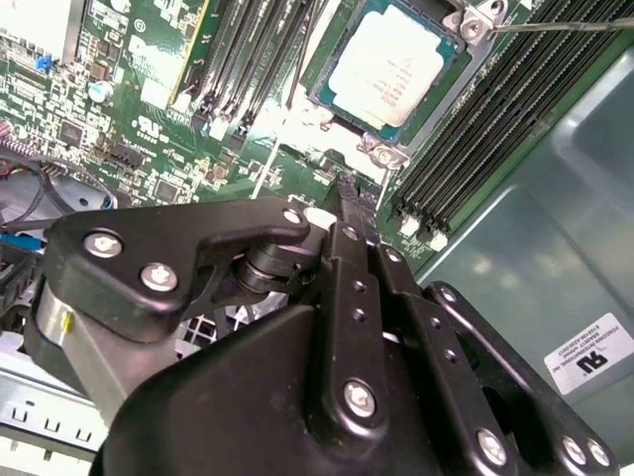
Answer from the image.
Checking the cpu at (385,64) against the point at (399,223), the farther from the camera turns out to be the point at (399,223).
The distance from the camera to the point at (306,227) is 0.119 metres.
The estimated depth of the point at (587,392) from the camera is 0.130 metres.
